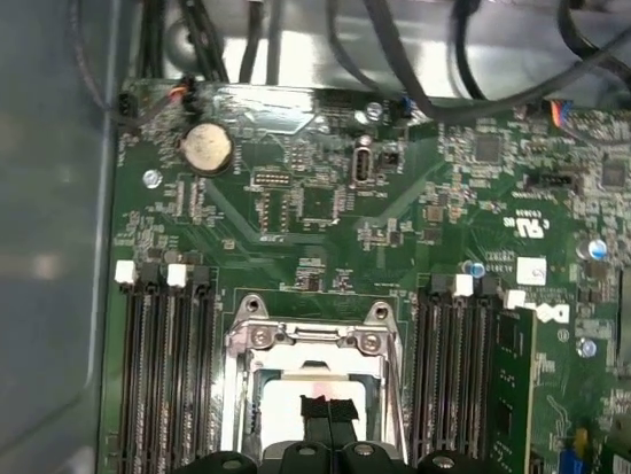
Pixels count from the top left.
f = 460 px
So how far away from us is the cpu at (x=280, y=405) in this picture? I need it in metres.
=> 0.187 m.
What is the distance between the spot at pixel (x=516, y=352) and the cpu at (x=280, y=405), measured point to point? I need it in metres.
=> Straight line: 0.097 m.
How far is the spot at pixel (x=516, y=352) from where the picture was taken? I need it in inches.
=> Estimated at 7.1 in.
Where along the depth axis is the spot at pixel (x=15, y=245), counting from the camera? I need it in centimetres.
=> Maybe 13.2 cm.
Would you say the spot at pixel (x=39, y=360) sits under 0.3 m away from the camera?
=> yes
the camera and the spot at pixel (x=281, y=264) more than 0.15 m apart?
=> yes
